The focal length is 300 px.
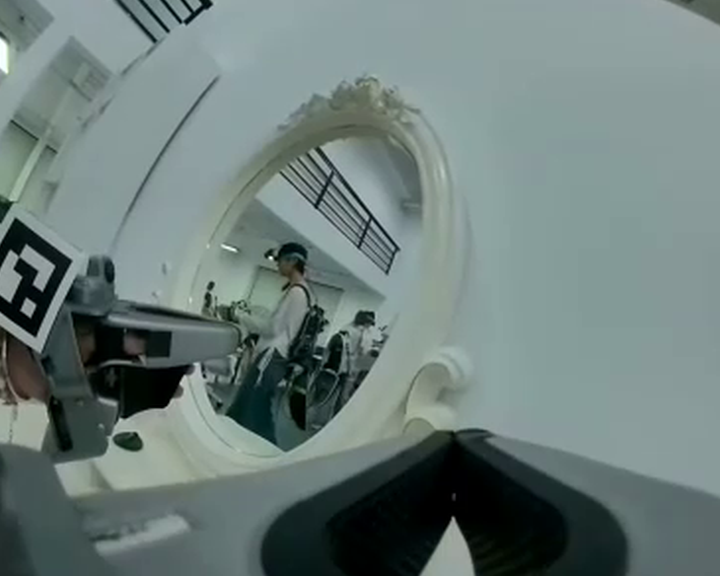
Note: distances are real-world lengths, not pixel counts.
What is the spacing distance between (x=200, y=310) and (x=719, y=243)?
87.9 centimetres

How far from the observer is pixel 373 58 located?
0.61 metres

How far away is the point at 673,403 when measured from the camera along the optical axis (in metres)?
0.20

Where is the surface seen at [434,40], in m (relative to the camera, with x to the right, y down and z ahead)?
(0.134, -0.569, 0.547)

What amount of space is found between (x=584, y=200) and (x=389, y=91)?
0.37 metres

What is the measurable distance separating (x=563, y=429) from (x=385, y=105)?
1.786 feet

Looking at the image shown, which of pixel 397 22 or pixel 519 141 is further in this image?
pixel 397 22

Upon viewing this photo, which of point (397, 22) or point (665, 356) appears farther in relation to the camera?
point (397, 22)

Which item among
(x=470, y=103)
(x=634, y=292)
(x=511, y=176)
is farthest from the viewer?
(x=470, y=103)

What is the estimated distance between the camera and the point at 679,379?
0.20 m

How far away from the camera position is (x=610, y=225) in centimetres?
28.2

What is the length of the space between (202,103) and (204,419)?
3.424 feet

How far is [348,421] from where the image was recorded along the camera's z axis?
1.092 feet

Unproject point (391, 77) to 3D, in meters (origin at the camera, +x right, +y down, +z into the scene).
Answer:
(0.042, -0.438, 0.548)

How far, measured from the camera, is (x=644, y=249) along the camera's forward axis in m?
0.25

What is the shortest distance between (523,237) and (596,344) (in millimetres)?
161

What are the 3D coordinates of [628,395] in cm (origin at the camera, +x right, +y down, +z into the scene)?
(28.1, 12.5, 22.6)

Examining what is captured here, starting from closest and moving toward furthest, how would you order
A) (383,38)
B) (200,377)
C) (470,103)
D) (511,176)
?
(511,176), (470,103), (200,377), (383,38)

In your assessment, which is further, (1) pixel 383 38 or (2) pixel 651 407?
(1) pixel 383 38

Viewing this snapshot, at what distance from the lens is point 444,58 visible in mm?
508

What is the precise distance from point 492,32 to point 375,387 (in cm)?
74.5

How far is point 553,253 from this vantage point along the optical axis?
30.9 centimetres

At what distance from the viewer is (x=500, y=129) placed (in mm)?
396
